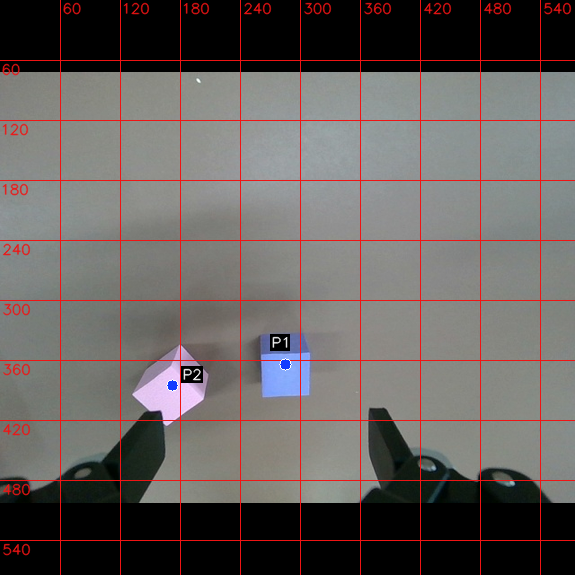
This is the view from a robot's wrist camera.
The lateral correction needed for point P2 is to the left.
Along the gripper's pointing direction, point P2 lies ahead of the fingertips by 24.3 cm.
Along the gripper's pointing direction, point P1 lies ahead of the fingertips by 25.5 cm.
